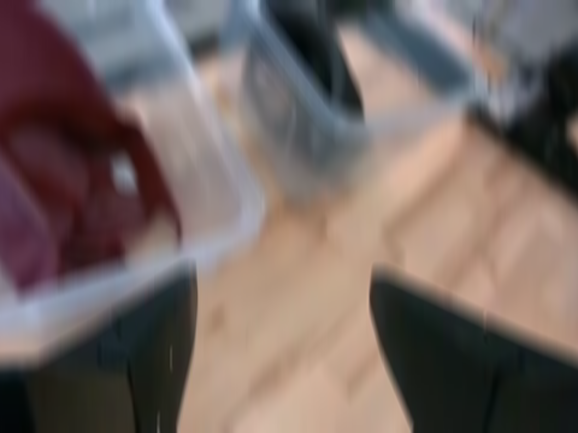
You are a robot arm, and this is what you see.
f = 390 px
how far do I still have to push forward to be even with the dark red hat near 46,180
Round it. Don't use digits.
twenty-two centimetres
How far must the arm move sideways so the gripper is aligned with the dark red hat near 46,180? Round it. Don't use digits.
left by eighteen centimetres
